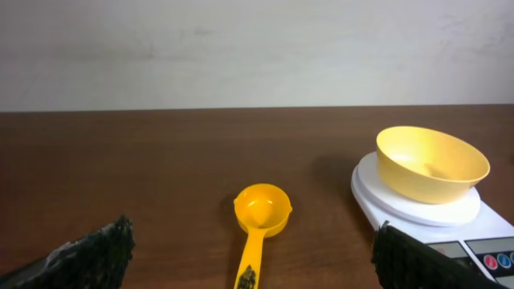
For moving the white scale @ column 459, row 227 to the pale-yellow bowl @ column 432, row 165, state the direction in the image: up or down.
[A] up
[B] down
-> [A]
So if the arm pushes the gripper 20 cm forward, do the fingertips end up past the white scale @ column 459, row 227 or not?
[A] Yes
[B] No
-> [A]
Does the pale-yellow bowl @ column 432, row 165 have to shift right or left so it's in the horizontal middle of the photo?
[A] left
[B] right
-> [A]
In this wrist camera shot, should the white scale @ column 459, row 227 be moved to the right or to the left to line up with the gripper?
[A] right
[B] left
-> [B]
